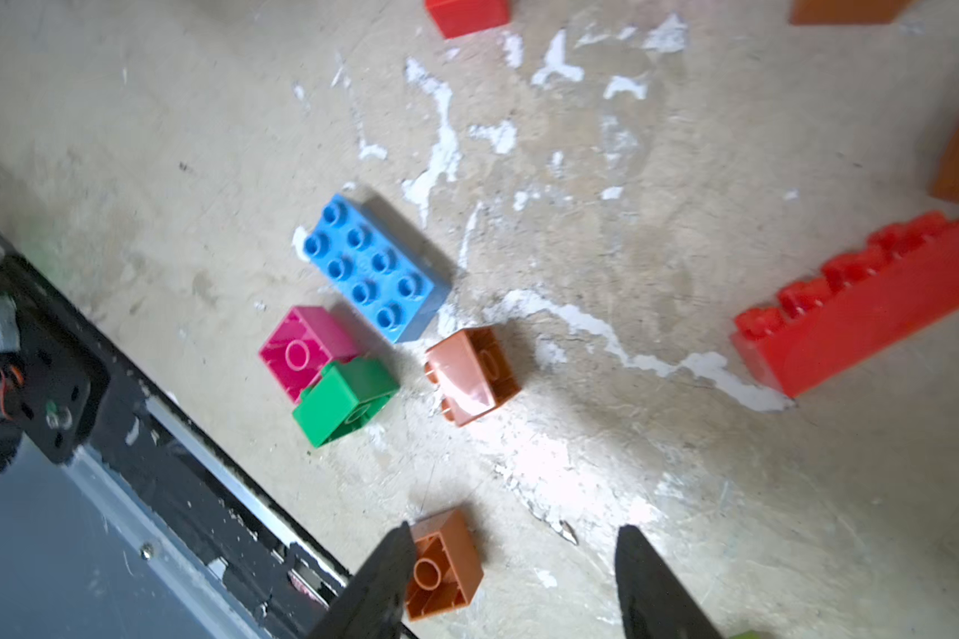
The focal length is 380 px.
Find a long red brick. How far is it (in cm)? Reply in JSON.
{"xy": [878, 308], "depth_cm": 10.9}
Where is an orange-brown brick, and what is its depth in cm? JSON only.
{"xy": [442, 571], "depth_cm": 16.4}
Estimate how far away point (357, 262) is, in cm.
16.9
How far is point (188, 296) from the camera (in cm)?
22.4
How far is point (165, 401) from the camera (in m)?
0.235
